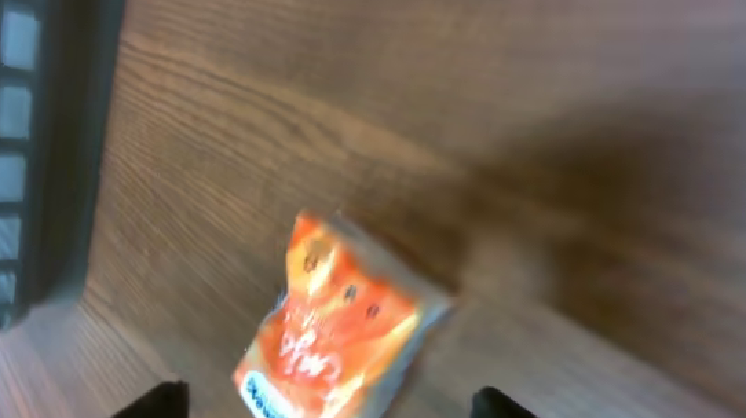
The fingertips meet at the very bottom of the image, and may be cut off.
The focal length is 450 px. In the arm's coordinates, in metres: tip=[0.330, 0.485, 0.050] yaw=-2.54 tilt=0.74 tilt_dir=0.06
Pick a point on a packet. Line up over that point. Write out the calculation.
Packet: pixel (335, 344)
Spot straight below the gripper: (448, 344)
Offset right in the picture ≈ -0.023 m
Offset up in the picture ≈ 0.002 m
Picture right, in the arm's axes = (cos(yaw), sin(yaw)) = (cos(-2.54), sin(-2.54)) = (-0.824, -0.566)
Picture up, in the arm's axes = (-sin(yaw), cos(yaw)) = (0.566, -0.824)
Move = offset right × picture right + offset up × picture up = -0.023 × (-0.824, -0.566) + 0.002 × (0.566, -0.824) = (0.020, 0.011) m
New position = tip + move = (0.330, 0.485) + (0.020, 0.011) = (0.350, 0.496) m
Length of the move = √(0.020² + 0.011²) = 0.023 m
Lined up already (within 0.02 m)? 0.023 ≥ 0.02, so no
